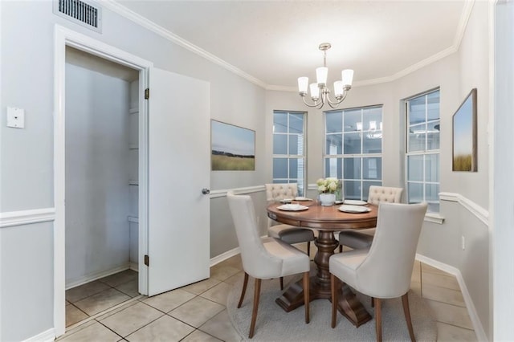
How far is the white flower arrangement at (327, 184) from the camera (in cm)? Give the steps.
Edges: (316, 184), (340, 184)
Physical size ≈ 23.9 cm
Apparent size = 340 − 316 = 24 px
Focal length ≈ 250 px
Distance from the camera = focal length × physical size / apparent size = 250 × 23.9 / 24 = 249.0 cm
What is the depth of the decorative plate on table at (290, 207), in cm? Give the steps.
Edges: (277, 207), (308, 208)
Physical size ≈ 28.3 cm
Apparent size = √((308 − 277)² + (208 − 207)²) = 31 px
Distance from the camera = focal length × physical size / apparent size = 250 × 28.3 / 31 = 228.2 cm
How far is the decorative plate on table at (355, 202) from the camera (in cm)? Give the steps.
Edges: (343, 201), (367, 203)
Physical size ≈ 25.4 cm
Apparent size = √((367 − 343)² + (203 − 201)²) = 24 px
Distance from the camera = focal length × physical size / apparent size = 250 × 25.4 / 24 = 264.6 cm
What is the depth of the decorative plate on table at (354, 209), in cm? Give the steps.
Edges: (338, 208), (370, 210)
Physical size ≈ 28.4 cm
Apparent size = √((370 − 338)² + (210 − 208)²) = 32 px
Distance from the camera = focal length × physical size / apparent size = 250 × 28.4 / 32 = 221.9 cm
